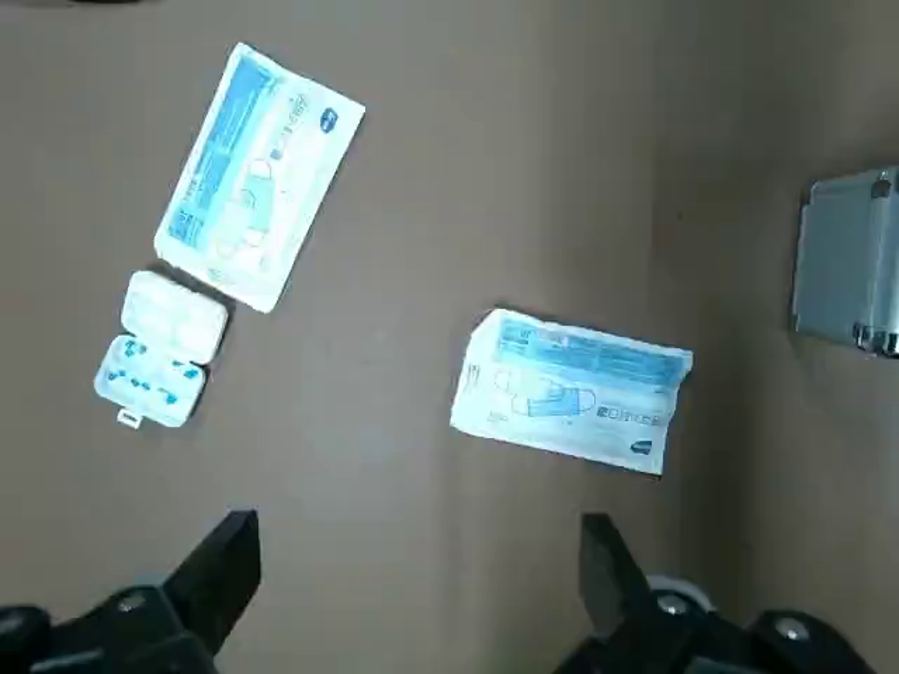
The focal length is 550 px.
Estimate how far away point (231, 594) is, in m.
0.12
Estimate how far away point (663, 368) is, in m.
0.60
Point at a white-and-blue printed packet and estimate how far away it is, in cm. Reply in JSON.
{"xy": [587, 393], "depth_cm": 59.9}
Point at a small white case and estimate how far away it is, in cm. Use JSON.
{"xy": [151, 372], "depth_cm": 62.2}
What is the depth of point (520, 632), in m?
0.66
